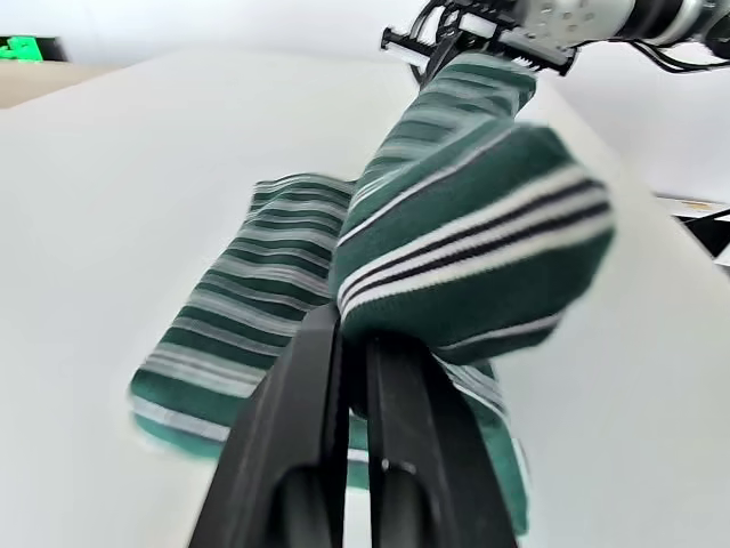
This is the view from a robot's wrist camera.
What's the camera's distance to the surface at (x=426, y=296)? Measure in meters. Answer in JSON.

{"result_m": 0.07}

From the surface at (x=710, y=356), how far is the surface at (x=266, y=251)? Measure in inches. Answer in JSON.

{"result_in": 10}

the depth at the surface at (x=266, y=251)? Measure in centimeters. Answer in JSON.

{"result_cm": 21}

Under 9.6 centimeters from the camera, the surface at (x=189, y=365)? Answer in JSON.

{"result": false}

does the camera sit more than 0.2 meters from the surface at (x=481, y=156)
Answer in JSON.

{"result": false}

